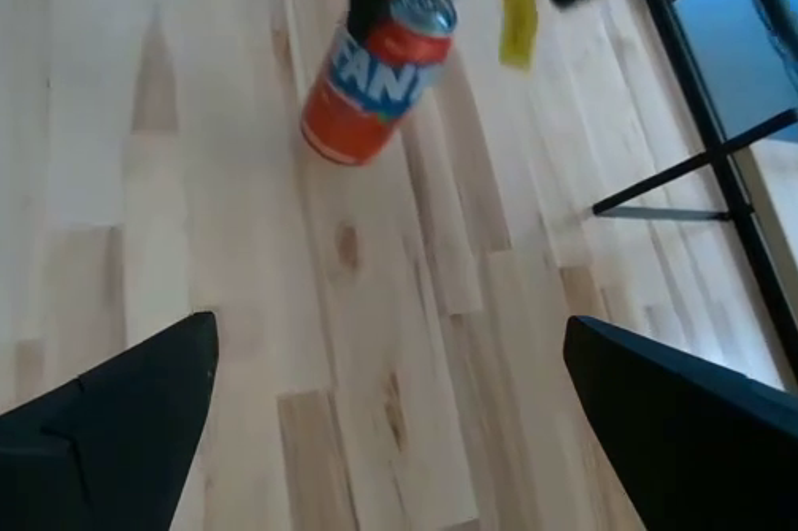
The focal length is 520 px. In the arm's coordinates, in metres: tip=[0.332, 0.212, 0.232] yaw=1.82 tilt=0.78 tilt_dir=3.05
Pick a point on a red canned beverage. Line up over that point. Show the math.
Red canned beverage: at (375, 76)
Spot straight below the gripper: (249, 407)
Gap right in the image ≈ 0.043 m
Gap up in the image ≈ 0.181 m
Image right, in the arm's axes = (cos(yaw), sin(yaw)) = (cos(1.82), sin(1.82)) = (-0.247, 0.969)
Image up, in the arm's axes = (-sin(yaw), cos(yaw)) = (-0.969, -0.247)
Move = gap right × image right + gap up × image up = 0.043 × (-0.247, 0.969) + 0.181 × (-0.969, -0.247) = (-0.186, -0.003) m
Target = tip + move = (0.332, 0.212) + (-0.186, -0.003) = (0.146, 0.209) m
Length of the move = √((-0.186)² + (-0.003)²) = 0.186 m
Lined up before the move (within 0.02 m)? 0.186 ≥ 0.02, so no
